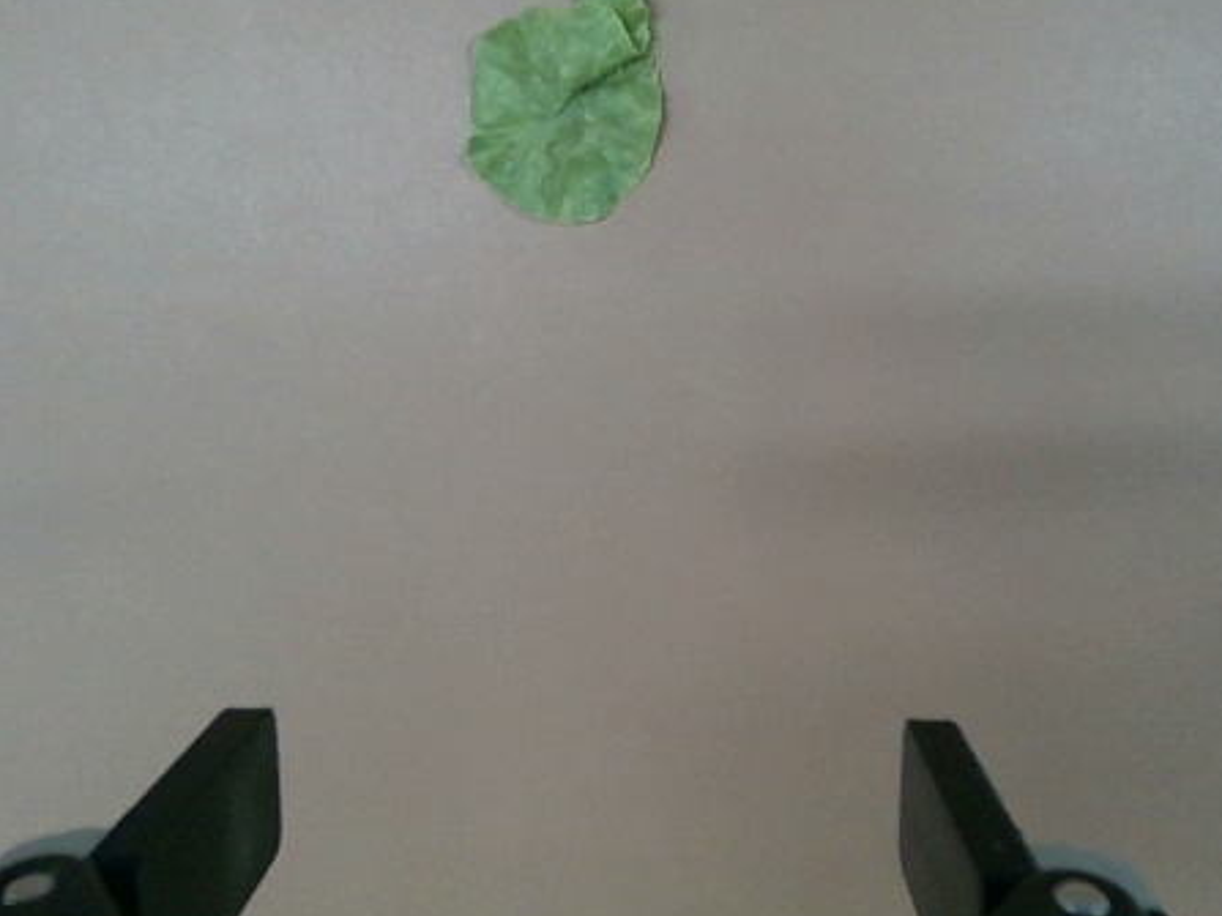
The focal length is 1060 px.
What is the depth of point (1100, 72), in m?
0.568
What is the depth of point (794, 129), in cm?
57.3
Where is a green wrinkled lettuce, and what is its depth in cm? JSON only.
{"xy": [569, 86], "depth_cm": 55.8}
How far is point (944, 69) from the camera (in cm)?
56.8
